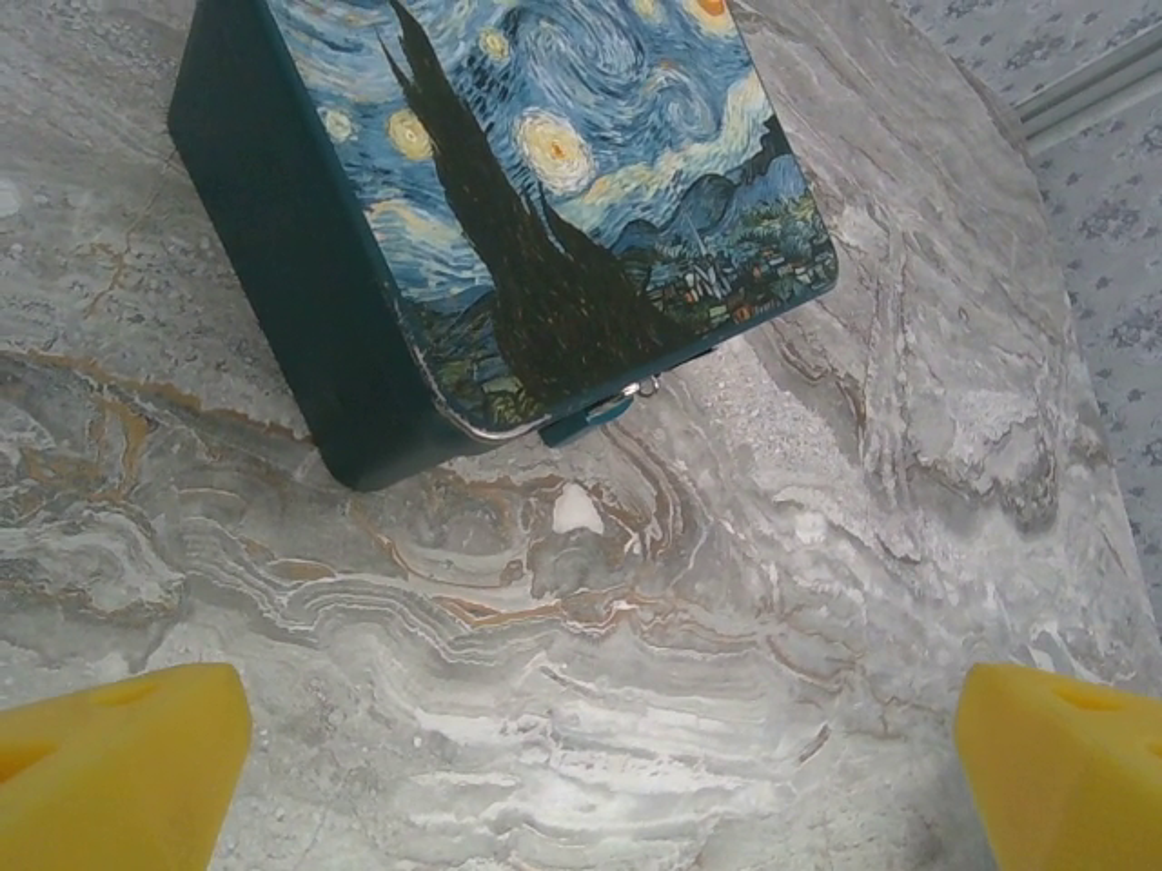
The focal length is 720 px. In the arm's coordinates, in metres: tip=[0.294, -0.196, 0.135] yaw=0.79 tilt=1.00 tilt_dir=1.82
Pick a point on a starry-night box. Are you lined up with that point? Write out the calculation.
Starry-night box: at (545, 182)
Where the gripper would land if lowered vertically: (310, 703)
Offset right in the picture ≈ 0.016 m
Offset up in the picture ≈ 0.119 m
Picture right, in the arm's axes = (cos(yaw), sin(yaw)) = (cos(0.79), sin(0.79)) = (0.704, 0.710)
Picture up, in the arm's axes = (-sin(yaw), cos(yaw)) = (-0.710, 0.704)
Move = offset right × picture right + offset up × picture up = 0.016 × (0.704, 0.710) + 0.119 × (-0.710, 0.704) = (-0.073, 0.095) m
Goal = tip + move = (0.294, -0.196) + (-0.073, 0.095) = (0.221, -0.101) m
Distance to move = √((-0.073)² + 0.095²) = 0.120 m
Lined up (within 0.02 m)? 0.120 ≥ 0.02, so no
